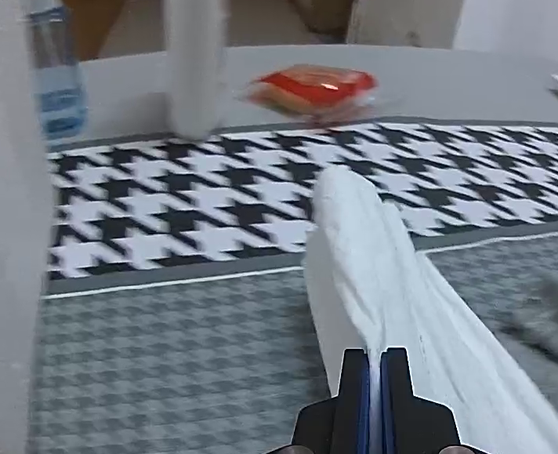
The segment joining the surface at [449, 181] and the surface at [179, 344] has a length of 7.5 inches.
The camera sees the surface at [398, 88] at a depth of 15.1 inches.
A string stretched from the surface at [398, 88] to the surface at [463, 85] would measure 2.9 inches.
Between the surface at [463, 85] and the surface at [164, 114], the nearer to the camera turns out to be the surface at [164, 114].
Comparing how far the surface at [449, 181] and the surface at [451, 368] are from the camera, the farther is the surface at [449, 181].
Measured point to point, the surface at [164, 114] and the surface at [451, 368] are 10.9 inches apart.
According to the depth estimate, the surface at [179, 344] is 7.5 inches from the camera.
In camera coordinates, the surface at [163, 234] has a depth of 9.5 inches.
